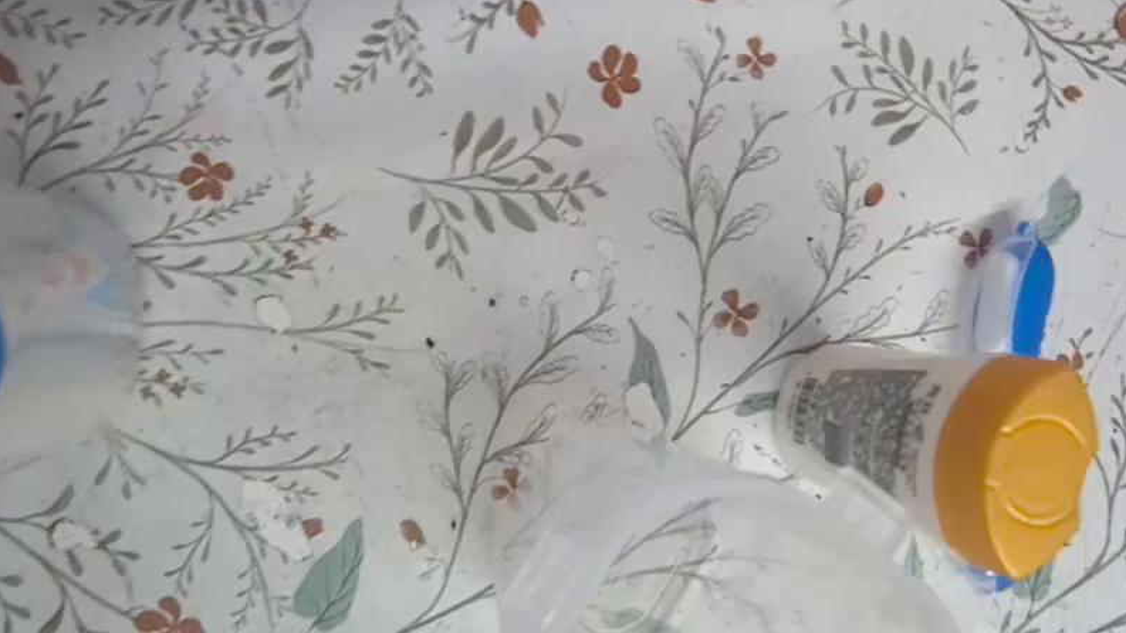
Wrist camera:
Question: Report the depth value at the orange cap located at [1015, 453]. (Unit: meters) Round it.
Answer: 0.19

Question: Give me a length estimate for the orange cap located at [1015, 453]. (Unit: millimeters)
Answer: 41

